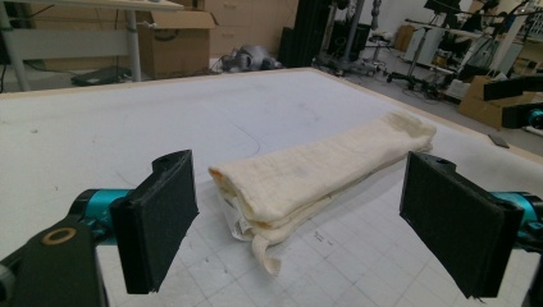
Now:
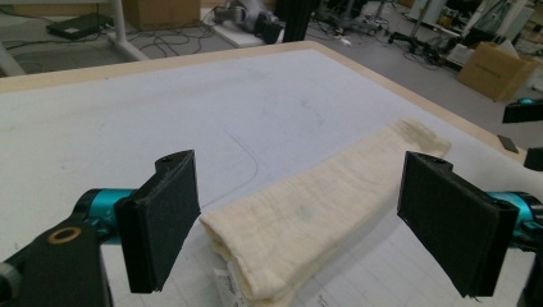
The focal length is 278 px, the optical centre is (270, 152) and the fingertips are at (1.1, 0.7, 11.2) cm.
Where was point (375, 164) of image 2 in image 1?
[366, 142]
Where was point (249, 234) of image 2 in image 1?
[251, 181]
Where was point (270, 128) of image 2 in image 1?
[272, 121]
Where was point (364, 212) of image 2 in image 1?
[354, 170]
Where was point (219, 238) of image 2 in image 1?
[226, 182]
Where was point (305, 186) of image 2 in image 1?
[301, 153]
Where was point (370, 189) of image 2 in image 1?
[360, 156]
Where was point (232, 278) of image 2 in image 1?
[236, 209]
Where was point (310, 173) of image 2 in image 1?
[306, 146]
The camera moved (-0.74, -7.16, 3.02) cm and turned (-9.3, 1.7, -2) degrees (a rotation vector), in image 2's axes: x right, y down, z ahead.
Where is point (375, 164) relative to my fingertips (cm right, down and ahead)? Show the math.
Match in image 1: (366, 142)
Lens distortion: small
Corrected for the turn = (366, 142) rotated by (9.3, -1.7, 2) degrees = (360, 100)
Shift in y = 100 - 164 = -64 px
Pixels from centre = 100 - 152 = -52 px
Depth = (focal length · move down - pixels from centre · move ahead) / shift = (278 · (-7.16) - (-52) · 3.02) / (-64) = (-1990.48 - (-157.04)) / (-64) = -1833.44 / (-64) = 28.6 cm
Right of the camera = (x - centre x) · depth / focal length = (375 - 270) · 28.6 / 278 = 10.8 cm
Down from the camera = (y - centre y) · depth / focal length = (164 - 152) · 28.6 / 278 = 1.2 cm
From the fingertips = (right, down, depth) - fingertips = (10.8, 1.2, 28.6) - (1.1, 0.7, 11.2) = (9.7, 0.5, 17.4) cm
Would closing now pinch that exact spot? no
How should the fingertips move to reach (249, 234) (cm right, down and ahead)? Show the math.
Match in image 1: (251, 181)
Lens distortion: small
Corrected for the turn = (251, 181) rotated by (9.3, -1.7, 2) degrees = (243, 135)
Shift in y = 135 - 234 = -99 px
Pixels from centre = 135 - 152 = -17 px
Depth = (focal length · move down - pixels from centre · move ahead) / shift = (278 · (-7.16) - (-17) · 3.02) / (-99) = (-1990.48 - (-51.34)) / (-99) = -1939.14 / (-99) = 19.6 cm
Right of the camera = (x - centre x) · depth / focal length = (249 - 270) · 19.6 / 278 = -1.5 cm
Down from the camera = (y - centre y) · depth / focal length = (234 - 152) · 19.6 / 278 = 5.8 cm
From the fingertips = (right, down, depth) - fingertips = (-1.5, 5.8, 19.6) - (1.1, 0.7, 11.2) = (-2.6, 5.1, 8.4) cm
Would closing now pinch that exact spot? no
